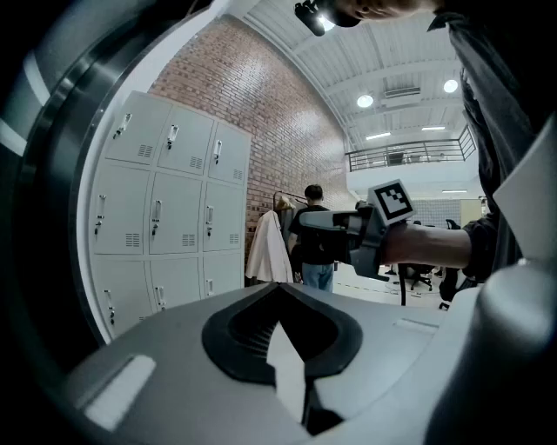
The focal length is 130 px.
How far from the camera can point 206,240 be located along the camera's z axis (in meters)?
0.717

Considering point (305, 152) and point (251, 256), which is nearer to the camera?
point (251, 256)

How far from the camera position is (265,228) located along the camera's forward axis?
4.295 ft

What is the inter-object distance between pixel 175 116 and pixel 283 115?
1902 millimetres

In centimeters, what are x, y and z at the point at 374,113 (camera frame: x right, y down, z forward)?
(359.6, -403.8, 343.2)

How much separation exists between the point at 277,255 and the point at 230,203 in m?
0.680

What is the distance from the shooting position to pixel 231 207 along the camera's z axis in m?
0.844

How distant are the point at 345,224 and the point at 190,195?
0.763 m

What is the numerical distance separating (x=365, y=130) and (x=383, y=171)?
2.632 meters

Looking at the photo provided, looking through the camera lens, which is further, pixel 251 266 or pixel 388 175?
pixel 388 175

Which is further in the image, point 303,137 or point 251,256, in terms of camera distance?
point 303,137

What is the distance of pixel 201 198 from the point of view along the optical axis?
69.3 cm

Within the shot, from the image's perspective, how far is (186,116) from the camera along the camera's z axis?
57.0cm

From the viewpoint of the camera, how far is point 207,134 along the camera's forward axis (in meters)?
0.686

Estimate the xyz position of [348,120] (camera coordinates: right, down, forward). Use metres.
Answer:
(2.837, -4.093, 4.201)

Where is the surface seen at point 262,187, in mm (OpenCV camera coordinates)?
(-201, -412, 1580)

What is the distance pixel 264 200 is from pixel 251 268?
0.821m

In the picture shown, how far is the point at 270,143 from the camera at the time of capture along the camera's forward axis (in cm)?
165.8

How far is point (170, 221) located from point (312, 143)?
9.635 feet

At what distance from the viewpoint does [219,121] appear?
0.733 m

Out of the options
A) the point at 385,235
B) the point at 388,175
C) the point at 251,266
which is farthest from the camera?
the point at 388,175

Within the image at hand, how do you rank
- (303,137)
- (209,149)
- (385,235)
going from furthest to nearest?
(303,137) → (209,149) → (385,235)

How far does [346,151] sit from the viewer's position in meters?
4.819
